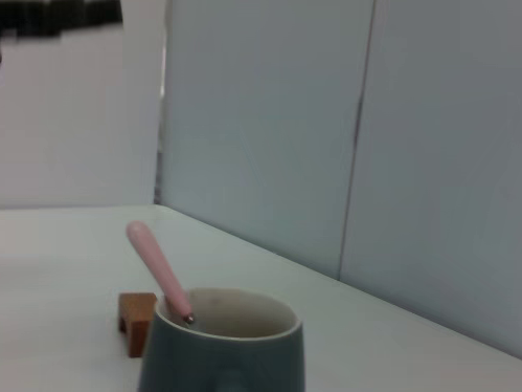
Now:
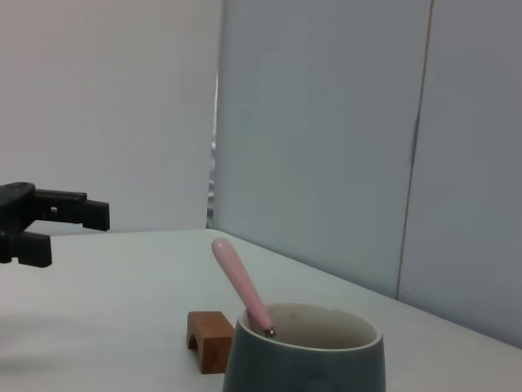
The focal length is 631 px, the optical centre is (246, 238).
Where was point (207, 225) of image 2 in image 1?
[155, 201]
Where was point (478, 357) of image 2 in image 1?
[411, 339]
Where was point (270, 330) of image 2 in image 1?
[189, 317]
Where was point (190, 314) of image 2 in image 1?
[121, 296]
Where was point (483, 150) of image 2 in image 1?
[423, 132]
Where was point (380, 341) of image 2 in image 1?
[299, 328]
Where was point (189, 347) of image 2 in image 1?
[120, 329]
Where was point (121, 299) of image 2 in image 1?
[54, 278]
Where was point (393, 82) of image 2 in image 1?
[338, 59]
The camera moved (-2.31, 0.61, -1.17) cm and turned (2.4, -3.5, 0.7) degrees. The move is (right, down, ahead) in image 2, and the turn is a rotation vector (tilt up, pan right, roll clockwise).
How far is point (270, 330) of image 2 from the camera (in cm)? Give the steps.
In image 1: (189, 317)
Lens distortion: small
Without the rotation = (189, 317) rotated by (-2.4, 3.5, -0.7) degrees = (229, 344)
Shift in x = 229 - 270 = -41 px
Pixels from centre = 229 - 246 = -17 px
Depth = (focal length · move right - pixels from centre · move ahead) / shift = (631 · (-2.31) - (-17) · (-1.17)) / (-41) = (-1457.61 - 19.89) / (-41) = -1477.5 / (-41) = 36.0 cm
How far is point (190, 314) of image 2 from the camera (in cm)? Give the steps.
In image 1: (121, 296)
Lens distortion: small
Without the rotation = (121, 296) rotated by (-2.4, 3.5, -0.7) degrees = (161, 323)
Shift in x = 161 - 190 = -29 px
Pixels from centre = 161 - 246 = -85 px
Depth = (focal length · move right - pixels from centre · move ahead) / shift = (631 · (-2.31) - (-85) · (-1.17)) / (-29) = (-1457.61 - 99.45) / (-29) = -1557.06 / (-29) = 53.7 cm
